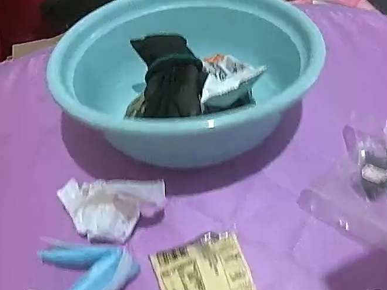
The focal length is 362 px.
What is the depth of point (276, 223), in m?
0.307
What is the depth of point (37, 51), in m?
0.502
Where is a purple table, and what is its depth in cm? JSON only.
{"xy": [1, 160], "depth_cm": 36.8}
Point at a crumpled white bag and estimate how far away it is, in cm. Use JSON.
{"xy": [107, 207], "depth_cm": 27.8}
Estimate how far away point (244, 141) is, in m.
0.312
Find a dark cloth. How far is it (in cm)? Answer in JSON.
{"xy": [169, 78], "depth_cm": 34.1}
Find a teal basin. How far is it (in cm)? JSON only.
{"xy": [89, 110], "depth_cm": 26.6}
